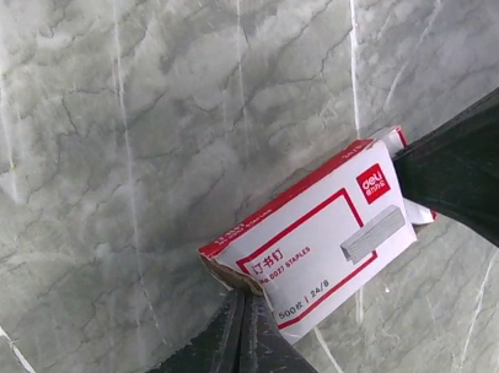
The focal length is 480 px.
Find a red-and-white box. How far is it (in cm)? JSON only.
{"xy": [323, 237], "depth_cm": 14.9}
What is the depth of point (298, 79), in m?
0.150
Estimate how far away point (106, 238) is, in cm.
13.3
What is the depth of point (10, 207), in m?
0.121
